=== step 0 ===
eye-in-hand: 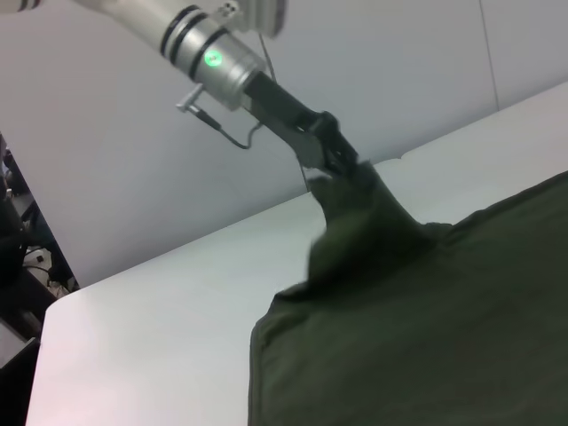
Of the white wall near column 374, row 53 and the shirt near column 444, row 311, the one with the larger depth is the white wall.
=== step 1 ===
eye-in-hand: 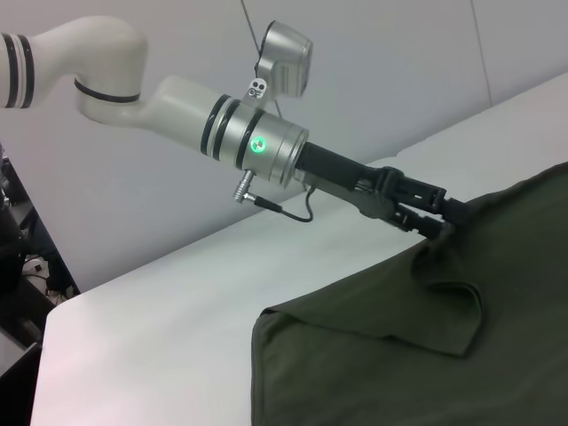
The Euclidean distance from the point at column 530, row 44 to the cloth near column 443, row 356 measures 83.5 cm.
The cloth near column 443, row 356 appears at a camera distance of 44.3 cm.
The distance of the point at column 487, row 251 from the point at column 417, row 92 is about 52.6 cm.
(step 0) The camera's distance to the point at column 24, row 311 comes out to 187.8 cm.
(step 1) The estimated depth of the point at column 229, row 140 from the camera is 55.8 cm.
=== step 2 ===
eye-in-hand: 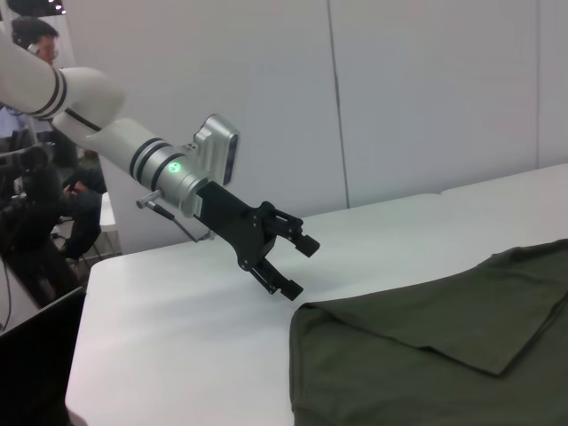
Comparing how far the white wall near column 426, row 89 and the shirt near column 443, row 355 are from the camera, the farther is the white wall.
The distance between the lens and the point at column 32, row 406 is 72.6 cm.
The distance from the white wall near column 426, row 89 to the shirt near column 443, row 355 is 62.3 cm.
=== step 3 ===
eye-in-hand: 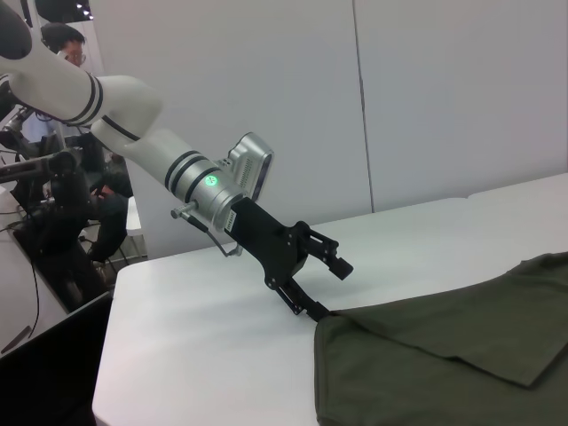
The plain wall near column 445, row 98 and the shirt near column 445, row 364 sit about 61.2 cm from each other.
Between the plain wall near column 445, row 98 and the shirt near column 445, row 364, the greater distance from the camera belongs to the plain wall.
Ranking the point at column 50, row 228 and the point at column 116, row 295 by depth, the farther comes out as the point at column 50, row 228.
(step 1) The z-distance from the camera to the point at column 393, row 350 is 47.3 cm.
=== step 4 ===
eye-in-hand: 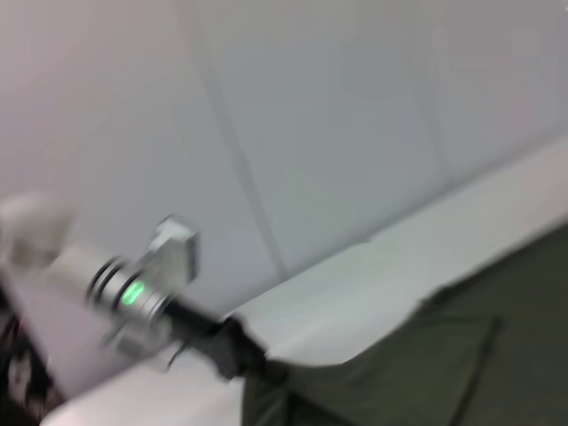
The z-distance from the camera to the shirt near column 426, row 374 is 55.5 cm.
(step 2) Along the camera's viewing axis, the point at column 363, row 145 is 100.2 cm out.
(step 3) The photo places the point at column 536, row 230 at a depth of 80.4 cm.
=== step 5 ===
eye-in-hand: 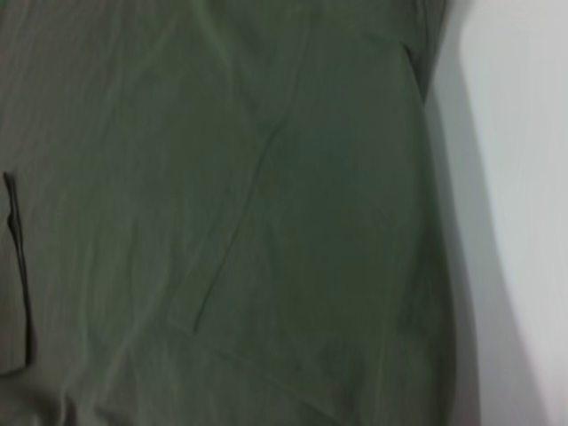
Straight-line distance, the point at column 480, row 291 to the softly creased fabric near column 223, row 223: 14.7 cm.
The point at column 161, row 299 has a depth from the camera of 32.1 cm.
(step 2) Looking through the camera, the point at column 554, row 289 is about 59.1 cm away.
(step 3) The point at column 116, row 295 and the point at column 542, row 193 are 74.1 cm apart.
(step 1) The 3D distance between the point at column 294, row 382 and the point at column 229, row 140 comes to 24.8 cm.
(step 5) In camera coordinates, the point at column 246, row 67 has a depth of 32.3 cm.
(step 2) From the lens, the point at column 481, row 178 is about 109.3 cm away.
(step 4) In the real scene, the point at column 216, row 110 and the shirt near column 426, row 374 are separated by 57.3 cm, point to point.
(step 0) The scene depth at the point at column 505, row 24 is 101.1 cm.
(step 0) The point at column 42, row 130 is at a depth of 80.5 cm.
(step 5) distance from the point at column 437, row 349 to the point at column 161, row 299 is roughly 17.1 cm
